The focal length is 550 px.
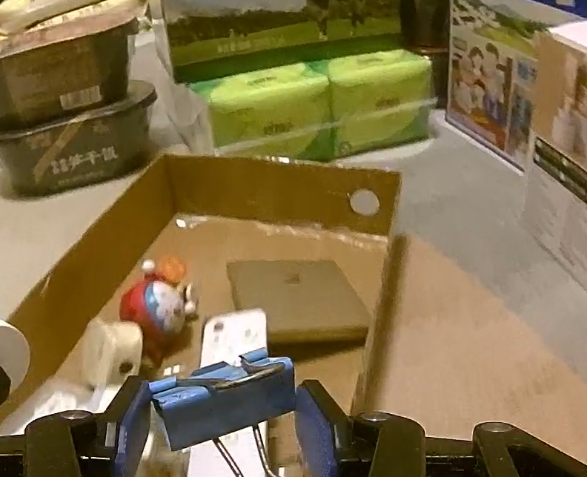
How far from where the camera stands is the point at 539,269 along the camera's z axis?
1.404 feet

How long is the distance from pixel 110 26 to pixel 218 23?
112 millimetres

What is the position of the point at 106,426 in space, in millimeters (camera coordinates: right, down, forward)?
(-35, 36, 97)

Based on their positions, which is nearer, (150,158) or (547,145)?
(547,145)

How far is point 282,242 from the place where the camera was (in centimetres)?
46.8

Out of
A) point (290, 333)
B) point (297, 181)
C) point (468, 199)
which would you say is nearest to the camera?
point (290, 333)

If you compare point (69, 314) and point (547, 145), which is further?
point (547, 145)

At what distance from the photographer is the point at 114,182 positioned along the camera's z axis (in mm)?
582

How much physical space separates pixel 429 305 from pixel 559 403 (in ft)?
0.405

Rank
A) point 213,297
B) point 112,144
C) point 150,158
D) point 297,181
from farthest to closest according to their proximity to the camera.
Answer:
point 150,158 > point 112,144 > point 297,181 > point 213,297

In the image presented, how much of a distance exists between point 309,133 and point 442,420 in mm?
334

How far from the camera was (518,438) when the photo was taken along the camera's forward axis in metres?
0.085

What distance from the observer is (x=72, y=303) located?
36.6 cm

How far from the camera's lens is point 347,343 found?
14.41 inches

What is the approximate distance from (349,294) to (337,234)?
3.76 inches

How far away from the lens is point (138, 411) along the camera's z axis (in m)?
0.113

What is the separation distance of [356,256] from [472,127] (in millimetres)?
281

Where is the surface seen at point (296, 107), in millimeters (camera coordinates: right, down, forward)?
(5, -129, 541)

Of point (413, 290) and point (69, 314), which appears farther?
point (413, 290)

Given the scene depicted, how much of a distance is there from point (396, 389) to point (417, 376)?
0.058 ft

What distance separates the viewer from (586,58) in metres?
0.345

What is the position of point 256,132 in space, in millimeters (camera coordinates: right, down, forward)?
(-35, -104, 535)

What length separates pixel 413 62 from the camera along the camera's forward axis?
582mm
